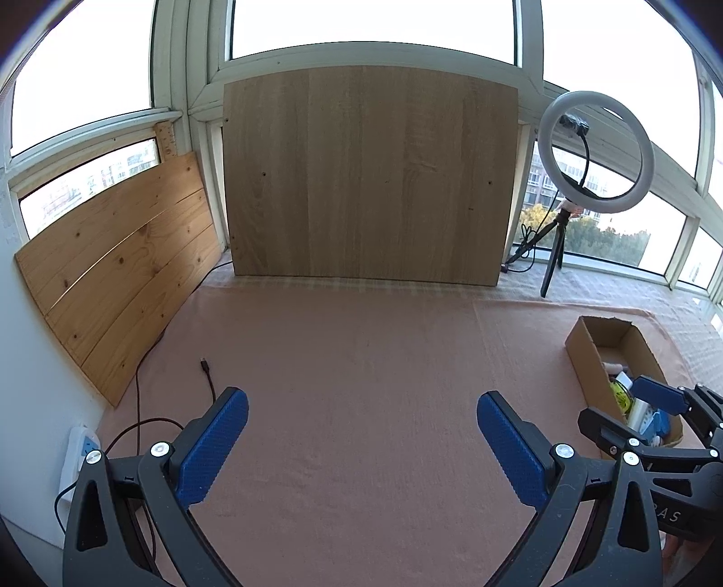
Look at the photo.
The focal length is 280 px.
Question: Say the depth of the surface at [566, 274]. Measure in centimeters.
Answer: 58.6 centimeters

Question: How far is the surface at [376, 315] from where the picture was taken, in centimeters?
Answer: 45.8 centimeters

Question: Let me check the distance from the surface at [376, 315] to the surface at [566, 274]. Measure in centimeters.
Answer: 53.9 centimeters

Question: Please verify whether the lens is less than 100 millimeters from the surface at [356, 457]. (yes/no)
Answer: no

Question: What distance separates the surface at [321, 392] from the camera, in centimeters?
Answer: 34.2 centimeters

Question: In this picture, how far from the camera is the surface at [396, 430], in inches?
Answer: 11.8 inches

